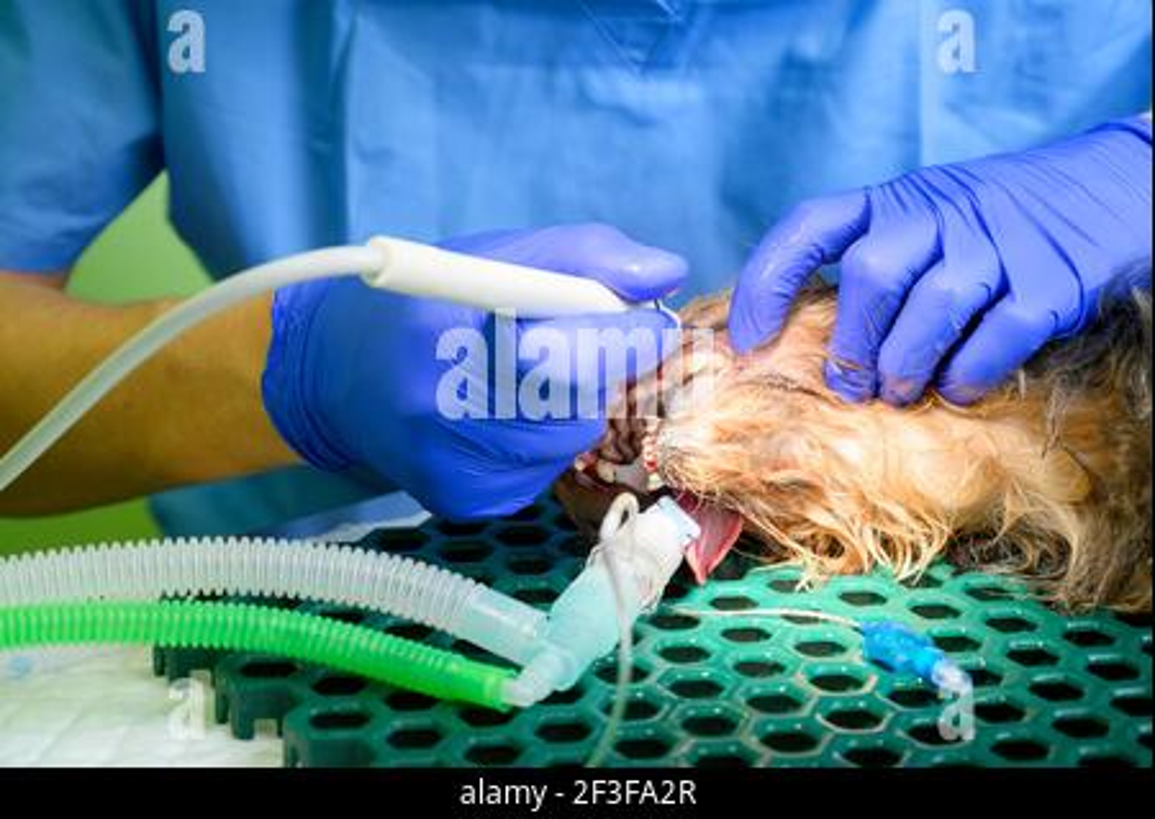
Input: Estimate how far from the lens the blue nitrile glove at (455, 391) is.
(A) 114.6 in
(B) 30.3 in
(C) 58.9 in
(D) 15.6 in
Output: (B) 30.3 in
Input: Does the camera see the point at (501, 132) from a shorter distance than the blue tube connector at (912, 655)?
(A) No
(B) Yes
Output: (A) No
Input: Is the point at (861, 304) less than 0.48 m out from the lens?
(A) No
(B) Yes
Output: (A) No
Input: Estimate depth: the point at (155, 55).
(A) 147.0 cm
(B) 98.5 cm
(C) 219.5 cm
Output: (B) 98.5 cm
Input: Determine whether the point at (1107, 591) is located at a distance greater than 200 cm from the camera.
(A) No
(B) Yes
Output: (A) No
